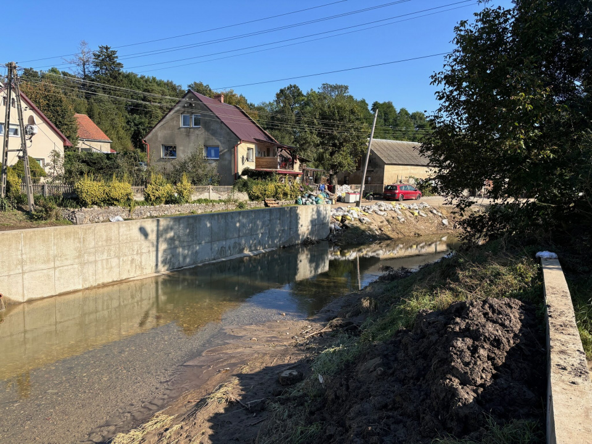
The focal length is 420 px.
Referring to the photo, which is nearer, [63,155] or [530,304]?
[530,304]

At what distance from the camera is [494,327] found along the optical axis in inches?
196

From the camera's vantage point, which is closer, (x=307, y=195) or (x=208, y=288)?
(x=208, y=288)

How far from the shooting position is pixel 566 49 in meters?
10.3

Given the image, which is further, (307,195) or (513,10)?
(307,195)

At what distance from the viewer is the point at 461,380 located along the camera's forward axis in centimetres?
429

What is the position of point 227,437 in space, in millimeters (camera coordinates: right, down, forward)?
(-882, 2765, 5449)

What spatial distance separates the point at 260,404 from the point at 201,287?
32.0 ft

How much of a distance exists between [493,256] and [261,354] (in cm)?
525

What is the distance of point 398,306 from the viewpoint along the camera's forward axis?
8398 mm

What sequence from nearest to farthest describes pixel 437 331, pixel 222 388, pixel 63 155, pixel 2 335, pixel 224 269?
pixel 437 331 < pixel 222 388 < pixel 2 335 < pixel 224 269 < pixel 63 155

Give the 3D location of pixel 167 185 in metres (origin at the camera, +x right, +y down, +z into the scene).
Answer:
(-7.70, -2.20, 25.44)

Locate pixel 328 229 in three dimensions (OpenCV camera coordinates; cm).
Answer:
(227, 54, 2984)

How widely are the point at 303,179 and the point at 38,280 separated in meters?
35.0

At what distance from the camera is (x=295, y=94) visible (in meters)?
74.9

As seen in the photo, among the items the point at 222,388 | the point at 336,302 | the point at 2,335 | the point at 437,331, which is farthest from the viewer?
the point at 336,302

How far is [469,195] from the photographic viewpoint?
45.9 ft

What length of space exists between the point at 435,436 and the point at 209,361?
5889 mm

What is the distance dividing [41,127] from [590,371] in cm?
3768

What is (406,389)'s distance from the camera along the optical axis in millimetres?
4602

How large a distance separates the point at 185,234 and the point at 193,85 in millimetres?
59248

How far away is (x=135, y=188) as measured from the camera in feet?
79.5

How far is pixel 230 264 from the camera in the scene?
19469 mm
